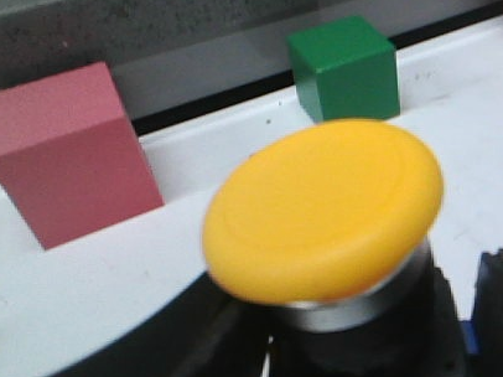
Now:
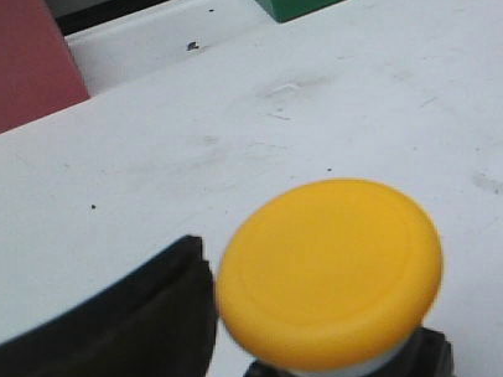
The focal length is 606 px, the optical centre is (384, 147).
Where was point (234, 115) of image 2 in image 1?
hidden
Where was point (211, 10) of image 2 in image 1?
[268, 121]
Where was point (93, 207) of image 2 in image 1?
hidden
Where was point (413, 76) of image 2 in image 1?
[447, 206]
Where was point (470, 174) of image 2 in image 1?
hidden
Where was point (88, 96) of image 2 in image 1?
[162, 203]
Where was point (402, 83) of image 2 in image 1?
hidden
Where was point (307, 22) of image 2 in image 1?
hidden
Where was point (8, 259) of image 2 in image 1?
hidden
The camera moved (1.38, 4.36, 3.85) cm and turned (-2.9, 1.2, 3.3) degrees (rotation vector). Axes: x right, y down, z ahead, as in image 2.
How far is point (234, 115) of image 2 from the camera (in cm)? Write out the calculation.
In image 1: hidden, so can't triangulate
Depth ≈ 25.8 cm
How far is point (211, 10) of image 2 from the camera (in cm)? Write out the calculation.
In image 1: (268, 121)
Lens distortion: small
Corrected for the turn = (268, 121) rotated by (2.9, -1.2, -3.3) degrees = (252, 97)
Parallax in y = 97 − 10 = 87 px
Pixels from centre = 97 − 147 = -50 px
Depth = (focal length × move down − pixels from centre × move ahead) ÷ parallax = (606 × 4.36 − (-50) × 3.85) ÷ 87 = (2642.16 − (-192.5)) ÷ 87 = 2834.66 ÷ 87 = 32.6 cm
